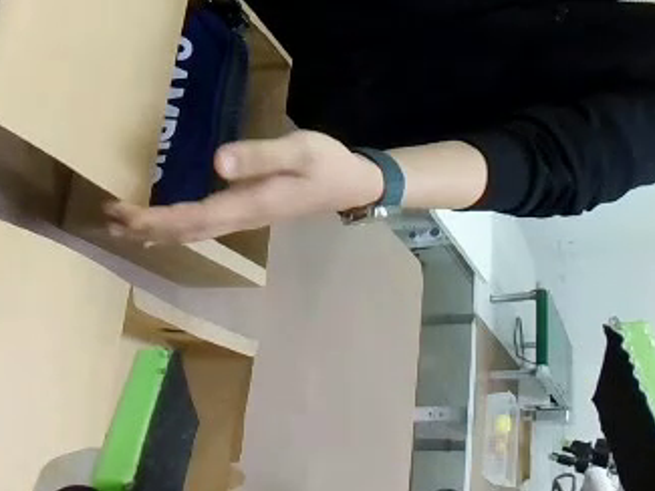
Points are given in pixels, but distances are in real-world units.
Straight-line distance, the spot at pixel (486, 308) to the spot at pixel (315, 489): 137.2 centimetres.
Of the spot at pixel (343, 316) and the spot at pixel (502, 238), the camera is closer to the spot at pixel (343, 316).
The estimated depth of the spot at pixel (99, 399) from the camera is 45.9 centimetres.
